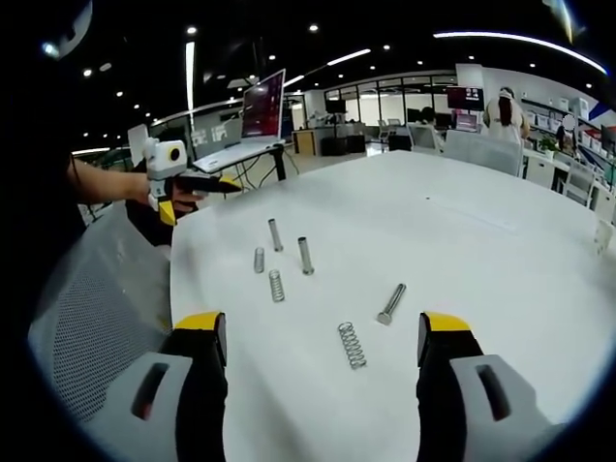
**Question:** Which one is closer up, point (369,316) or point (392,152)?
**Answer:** point (369,316)

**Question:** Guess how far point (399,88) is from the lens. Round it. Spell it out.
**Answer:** four hundred fifty-eight centimetres

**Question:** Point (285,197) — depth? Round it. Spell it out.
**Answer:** fifty-nine centimetres

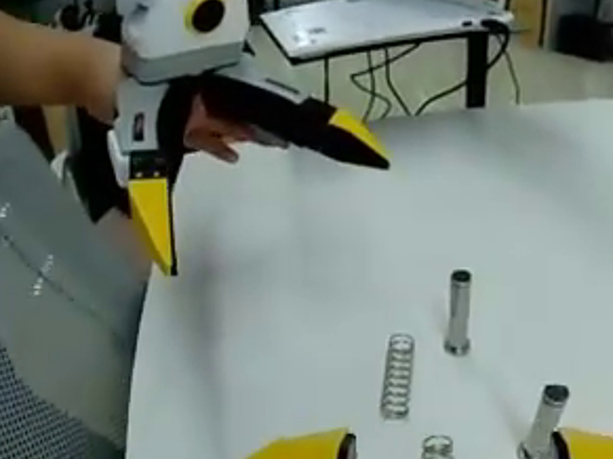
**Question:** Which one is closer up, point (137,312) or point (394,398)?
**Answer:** point (394,398)

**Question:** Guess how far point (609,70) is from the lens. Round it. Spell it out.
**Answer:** three hundred seventy-five centimetres

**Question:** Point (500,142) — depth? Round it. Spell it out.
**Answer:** forty-nine centimetres

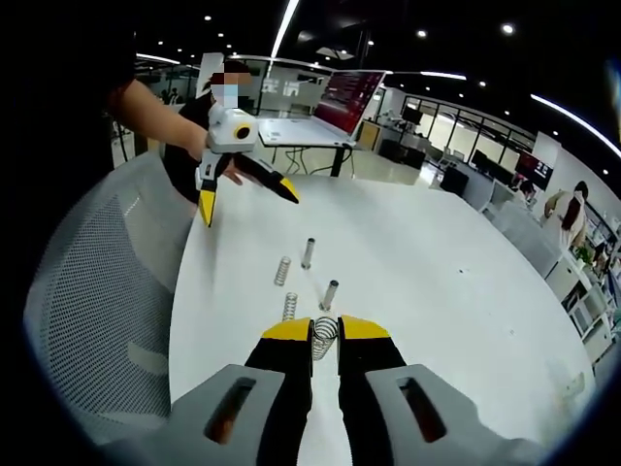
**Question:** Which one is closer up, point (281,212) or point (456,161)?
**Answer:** point (281,212)

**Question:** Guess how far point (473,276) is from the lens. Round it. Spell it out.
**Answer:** forty-one centimetres

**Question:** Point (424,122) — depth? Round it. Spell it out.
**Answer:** five hundred nine centimetres

